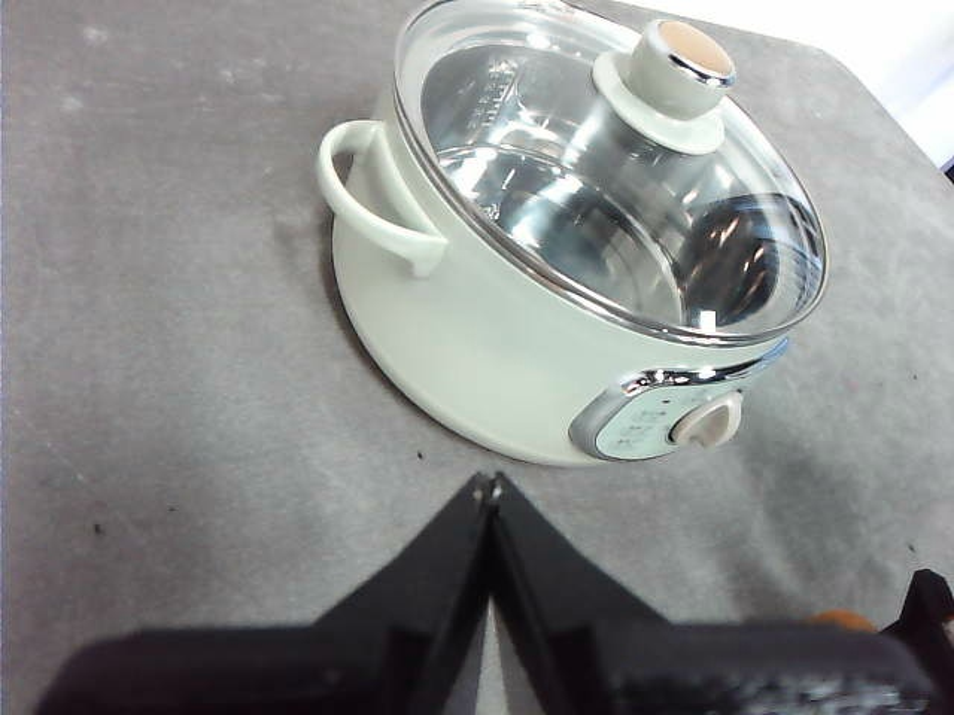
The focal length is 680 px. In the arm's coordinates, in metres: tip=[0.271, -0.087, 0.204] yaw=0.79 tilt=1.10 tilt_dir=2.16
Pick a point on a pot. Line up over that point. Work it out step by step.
Pot: at (464, 343)
Spot straight below the gripper: below the picture
Error right in the picture ~ 0.028 m
Error up in the picture ~ 0.136 m
Picture right, in the arm's axes = (cos(yaw), sin(yaw)) = (cos(0.79), sin(0.79)) = (0.704, 0.710)
Picture up, in the arm's axes = (-sin(yaw), cos(yaw)) = (-0.710, 0.704)
Move = error right * picture right + error up * picture up = 0.028 * (0.704, 0.710) + 0.136 * (-0.710, 0.704) = (-0.077, 0.116) m
New position = tip + move = (0.271, -0.087) + (-0.077, 0.116) = (0.194, 0.029) m
Length of the move = sqrt((-0.077)**2 + 0.116**2) = 0.139 m
Lined up already (within 0.02 m)? 0.139 >= 0.02, so no
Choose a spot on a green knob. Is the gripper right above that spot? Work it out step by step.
Green knob: at (680, 67)
Spot straight below the gripper: below the picture
Error right in the picture ~ 0.083 m
Error up in the picture ~ 0.213 m
Picture right, in the arm's axes = (cos(yaw), sin(yaw)) = (cos(0.79), sin(0.79)) = (0.704, 0.710)
Picture up, in the arm's axes = (-sin(yaw), cos(yaw)) = (-0.710, 0.704)
Move = error right * picture right + error up * picture up = 0.083 * (0.704, 0.710) + 0.213 * (-0.710, 0.704) = (-0.093, 0.209) m
New position = tip + move = (0.271, -0.087) + (-0.093, 0.209) = (0.178, 0.122) m
Length of the move = sqrt((-0.093)**2 + 0.209**2) = 0.229 m
Lined up (within 0.02 m)? 0.229 >= 0.02, so no
